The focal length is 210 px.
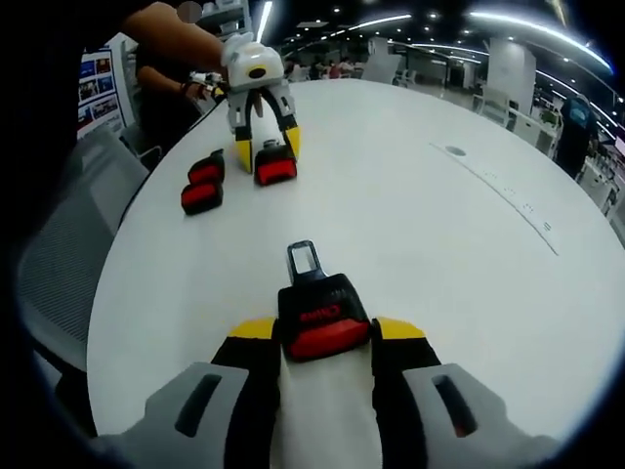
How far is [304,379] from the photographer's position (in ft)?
0.33

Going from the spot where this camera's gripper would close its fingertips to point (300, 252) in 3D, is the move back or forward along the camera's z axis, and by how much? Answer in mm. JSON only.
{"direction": "forward", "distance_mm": 42}

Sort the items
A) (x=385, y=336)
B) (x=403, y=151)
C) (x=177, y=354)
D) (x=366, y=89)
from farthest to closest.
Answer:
(x=366, y=89) > (x=403, y=151) > (x=177, y=354) > (x=385, y=336)

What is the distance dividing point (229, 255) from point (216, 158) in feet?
0.55

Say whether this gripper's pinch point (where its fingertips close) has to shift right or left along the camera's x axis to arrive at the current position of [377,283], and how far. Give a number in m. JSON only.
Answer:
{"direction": "right", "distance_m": 0.039}

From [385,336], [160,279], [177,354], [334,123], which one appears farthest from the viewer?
[334,123]

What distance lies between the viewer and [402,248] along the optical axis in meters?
0.17

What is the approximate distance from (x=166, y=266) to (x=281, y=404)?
17.0cm

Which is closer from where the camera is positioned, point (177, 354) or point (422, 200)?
point (177, 354)

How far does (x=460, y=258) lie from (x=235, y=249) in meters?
0.20

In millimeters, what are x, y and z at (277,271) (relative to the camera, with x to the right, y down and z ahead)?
(-33, 31, 161)

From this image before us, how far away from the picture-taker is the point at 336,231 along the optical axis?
0.616 ft

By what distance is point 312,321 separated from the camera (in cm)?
10.0

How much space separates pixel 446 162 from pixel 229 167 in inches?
14.24

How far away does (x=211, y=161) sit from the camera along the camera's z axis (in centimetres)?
24.8

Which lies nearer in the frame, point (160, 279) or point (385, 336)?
point (385, 336)

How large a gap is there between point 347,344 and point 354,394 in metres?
0.04

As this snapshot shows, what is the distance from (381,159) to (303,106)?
0.47 metres

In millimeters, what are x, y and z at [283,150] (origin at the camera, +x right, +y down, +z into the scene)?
(-45, -102, 244)

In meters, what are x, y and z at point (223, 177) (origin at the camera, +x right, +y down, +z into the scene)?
(-0.139, -0.079, 0.269)

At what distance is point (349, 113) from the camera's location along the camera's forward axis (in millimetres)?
495

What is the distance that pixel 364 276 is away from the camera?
15.2 cm

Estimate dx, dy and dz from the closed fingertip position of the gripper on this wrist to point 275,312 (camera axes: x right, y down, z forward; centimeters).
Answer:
(-3.5, -0.6, 1.0)

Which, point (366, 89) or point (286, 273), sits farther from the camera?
point (366, 89)

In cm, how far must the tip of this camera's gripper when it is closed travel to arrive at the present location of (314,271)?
4.0

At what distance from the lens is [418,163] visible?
0.28 meters

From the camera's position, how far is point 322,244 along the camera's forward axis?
178 millimetres
